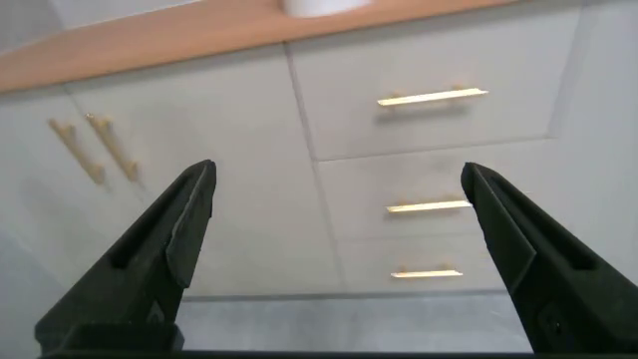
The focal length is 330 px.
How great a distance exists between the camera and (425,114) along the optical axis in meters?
0.52

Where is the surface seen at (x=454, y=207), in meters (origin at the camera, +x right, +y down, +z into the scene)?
(0.263, 0.055, 0.635)

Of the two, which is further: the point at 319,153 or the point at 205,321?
the point at 205,321

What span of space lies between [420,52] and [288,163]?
0.28 meters

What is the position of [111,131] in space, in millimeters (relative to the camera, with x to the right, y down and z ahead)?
(-379, -89, 592)

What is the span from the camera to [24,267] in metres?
0.86

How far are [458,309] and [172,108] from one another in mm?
820

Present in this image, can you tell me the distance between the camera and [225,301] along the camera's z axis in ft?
3.32

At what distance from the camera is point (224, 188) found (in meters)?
0.66

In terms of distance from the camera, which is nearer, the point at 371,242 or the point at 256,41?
the point at 256,41

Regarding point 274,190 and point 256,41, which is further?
point 274,190

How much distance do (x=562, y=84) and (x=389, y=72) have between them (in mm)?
254

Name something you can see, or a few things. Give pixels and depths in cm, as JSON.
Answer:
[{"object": "top drawer handle", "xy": [432, 97], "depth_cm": 49.3}]

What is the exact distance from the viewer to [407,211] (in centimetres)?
63.1

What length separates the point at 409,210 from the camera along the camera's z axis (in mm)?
632

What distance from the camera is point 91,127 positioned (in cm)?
58.9

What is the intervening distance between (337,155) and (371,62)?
0.560 ft

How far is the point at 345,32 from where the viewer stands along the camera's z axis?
17.54 inches
